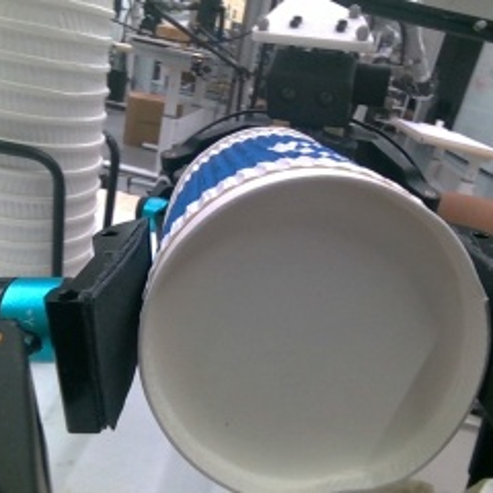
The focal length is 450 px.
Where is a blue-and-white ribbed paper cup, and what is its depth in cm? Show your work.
Pixel: (313, 323)
Opposite edges: (151, 279), (482, 368)
Size in the image = √((482 - 151)² + (368 - 279)²) = 343 px
Real size ≈ 6.2 cm
Depth = focal length × real size / size in the image = 450 × 6.2 / 343 = 8.1 cm
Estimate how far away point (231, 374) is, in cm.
8.2
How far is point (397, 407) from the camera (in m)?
0.085
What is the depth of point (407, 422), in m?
0.086
